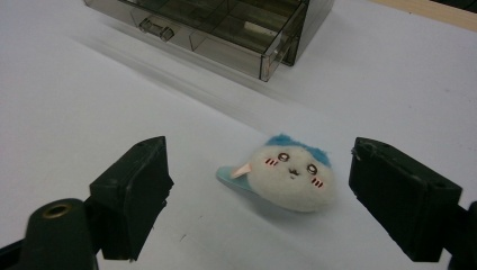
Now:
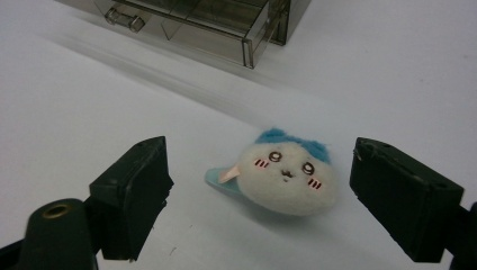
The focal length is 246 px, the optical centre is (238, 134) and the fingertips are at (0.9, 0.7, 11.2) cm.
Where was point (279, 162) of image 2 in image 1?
[287, 162]
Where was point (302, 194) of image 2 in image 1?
[306, 190]
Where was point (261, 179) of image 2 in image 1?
[270, 175]
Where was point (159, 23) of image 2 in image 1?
[187, 35]
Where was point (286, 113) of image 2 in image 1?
[292, 123]
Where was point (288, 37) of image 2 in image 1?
[296, 60]
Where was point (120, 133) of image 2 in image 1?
[138, 130]
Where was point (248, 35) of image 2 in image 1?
[266, 52]
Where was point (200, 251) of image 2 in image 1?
[208, 239]
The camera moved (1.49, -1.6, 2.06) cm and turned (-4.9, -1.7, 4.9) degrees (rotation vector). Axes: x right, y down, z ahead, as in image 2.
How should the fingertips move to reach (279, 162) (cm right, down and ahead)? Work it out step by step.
In image 1: (287, 162)
Lens distortion: small
With the camera's turn undone = (287, 162) rotated by (4.9, 1.7, -4.9) degrees = (296, 136)
Parallax in y = 136 - 162 = -26 px
Pixels from centre = 136 - 134 = 2 px
Depth = (focal length * move down - pixels from centre * move ahead) / parallax = (246 * (-1.6) - 2 * 2.06) / (-26) = (-393.6 - 4.12) / (-26) = -397.72 / (-26) = 15.3 cm
Right of the camera = (x - centre x) * depth / focal length = (279 - 238) * 15.3 / 246 = 2.6 cm
Down from the camera = (y - centre y) * depth / focal length = (162 - 134) * 15.3 / 246 = 1.7 cm
Offset = (right, down, depth) - fingertips = (2.6, 1.7, 15.3) - (0.9, 0.7, 11.2) = (1.7, 1.0, 4.1) cm
If I closed now, would that point be between the fingertips? no
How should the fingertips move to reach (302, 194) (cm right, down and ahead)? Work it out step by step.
In image 1: (306, 190)
Lens distortion: small
With the camera's turn undone = (306, 190) rotated by (4.9, 1.7, -4.9) degrees = (316, 162)
Parallax in y = 162 - 194 = -32 px
Pixels from centre = 162 - 134 = 28 px
Depth = (focal length * move down - pixels from centre * move ahead) / parallax = (246 * (-1.6) - 28 * 2.06) / (-32) = (-393.6 - 57.68) / (-32) = -451.28 / (-32) = 14.1 cm
Right of the camera = (x - centre x) * depth / focal length = (302 - 238) * 14.1 / 246 = 3.7 cm
Down from the camera = (y - centre y) * depth / focal length = (194 - 134) * 14.1 / 246 = 3.4 cm
Offset = (right, down, depth) - fingertips = (3.7, 3.4, 14.1) - (0.9, 0.7, 11.2) = (2.8, 2.7, 2.9) cm
If I closed now, would that point be between the fingertips? no
